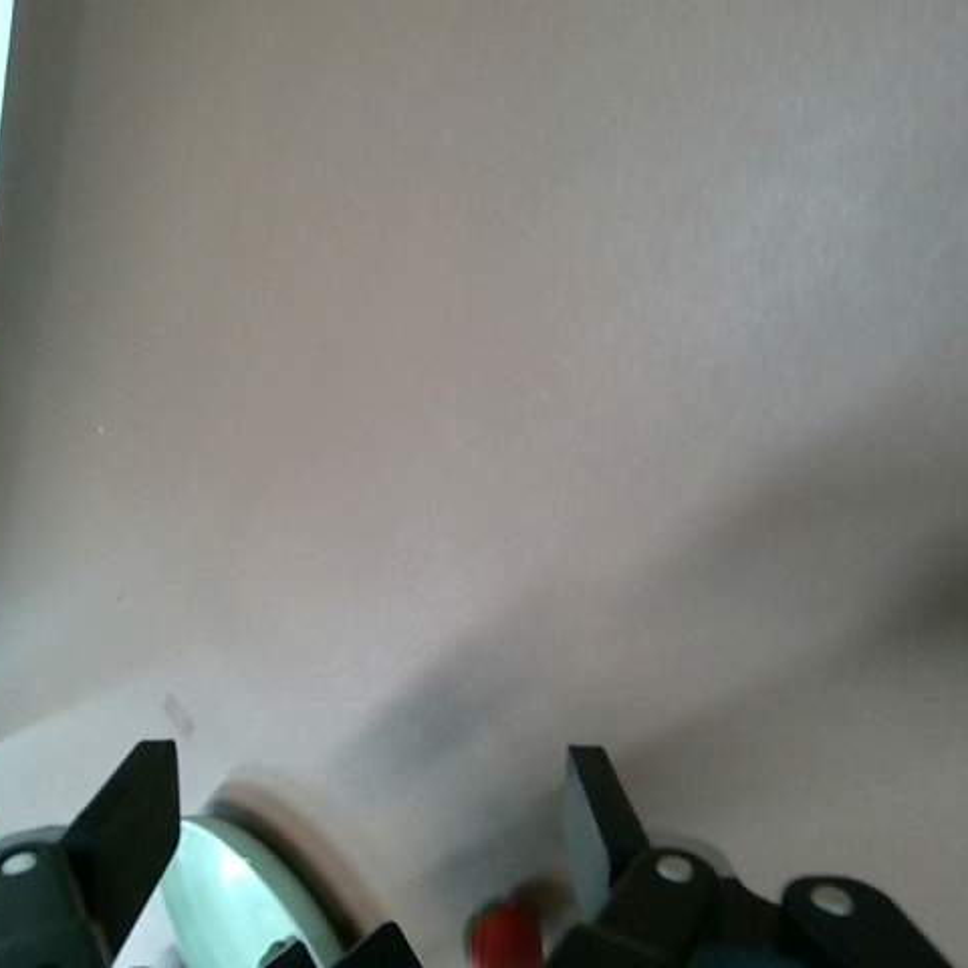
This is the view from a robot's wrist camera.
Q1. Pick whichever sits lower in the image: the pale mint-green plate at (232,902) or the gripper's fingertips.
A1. The pale mint-green plate at (232,902).

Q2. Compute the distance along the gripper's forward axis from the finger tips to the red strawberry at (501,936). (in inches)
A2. ~5.2 inches.

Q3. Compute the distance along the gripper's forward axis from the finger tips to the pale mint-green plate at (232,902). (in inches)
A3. ~10.9 inches.

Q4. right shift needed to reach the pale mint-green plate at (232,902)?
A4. No.

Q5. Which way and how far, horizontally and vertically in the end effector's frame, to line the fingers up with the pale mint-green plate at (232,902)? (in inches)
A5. Left: 4.1 inches; down: 8.7 inches.

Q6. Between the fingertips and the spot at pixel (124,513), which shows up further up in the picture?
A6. The spot at pixel (124,513).

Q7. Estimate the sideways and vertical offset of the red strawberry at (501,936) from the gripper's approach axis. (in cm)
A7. Right: 4.1 centimetres; down: 13.8 centimetres.

